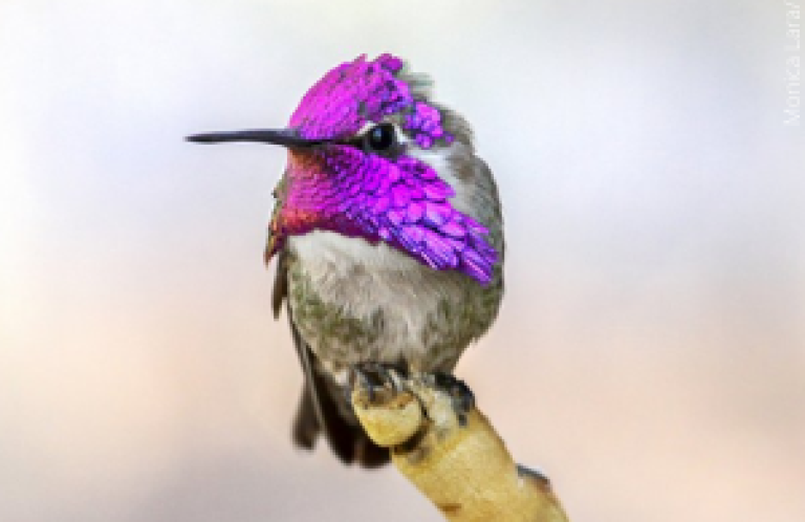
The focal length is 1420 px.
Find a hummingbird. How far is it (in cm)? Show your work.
Location: (376, 239)
Edge pixels: (370, 465), (386, 53)
Span in the image = sqrt((386 - 370)^2 + (465 - 53)^2) = 412 px
Actual span: about 5.4 cm
Distance from the camera = focal length * actual span / span in the image = 1420 * 5.4 / 412 = 18.6 cm
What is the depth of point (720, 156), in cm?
24.4
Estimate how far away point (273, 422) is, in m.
0.246
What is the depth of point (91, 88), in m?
0.234
